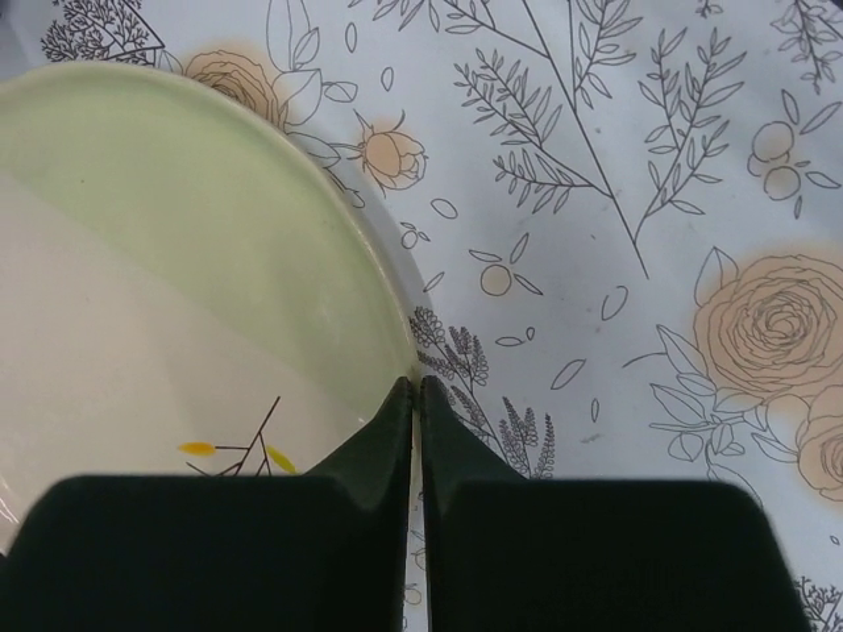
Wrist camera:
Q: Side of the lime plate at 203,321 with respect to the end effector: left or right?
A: Left.
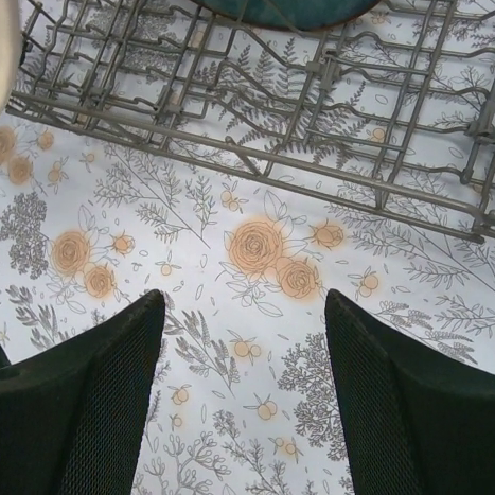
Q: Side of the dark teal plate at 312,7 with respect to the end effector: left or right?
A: Right.
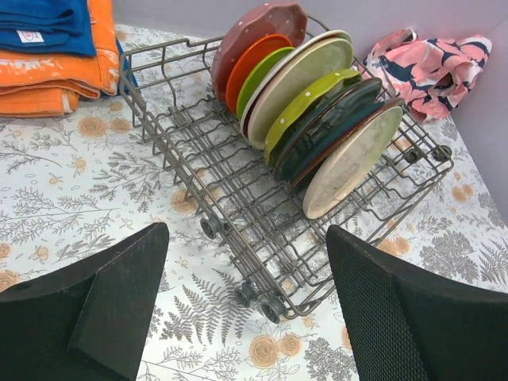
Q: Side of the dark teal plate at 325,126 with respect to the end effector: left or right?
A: Right.
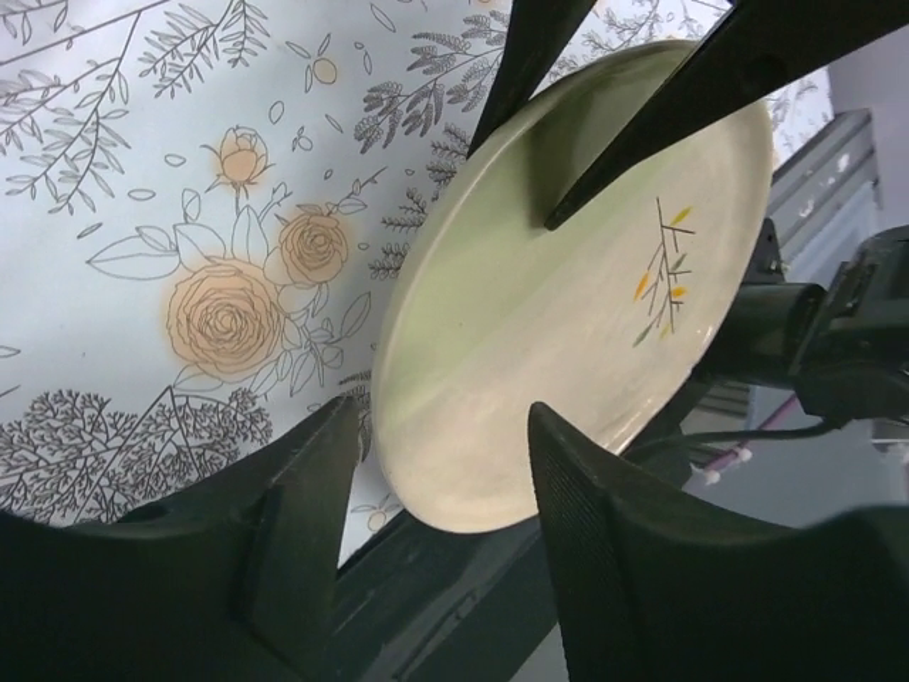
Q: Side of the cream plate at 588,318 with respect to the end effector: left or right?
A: Right.
